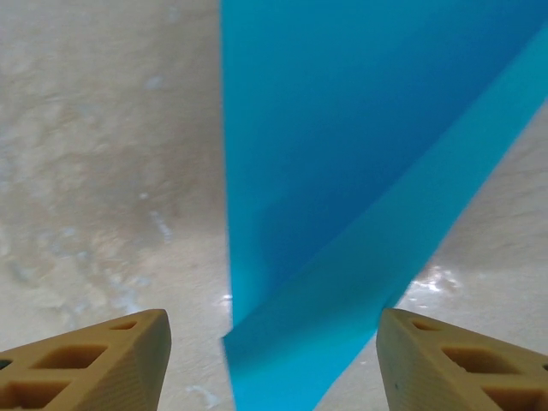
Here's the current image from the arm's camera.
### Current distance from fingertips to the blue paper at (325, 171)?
approximately 0.05 metres

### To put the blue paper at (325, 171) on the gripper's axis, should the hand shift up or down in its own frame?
up

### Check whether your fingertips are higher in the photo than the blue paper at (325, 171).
no

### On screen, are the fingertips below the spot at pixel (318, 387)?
no

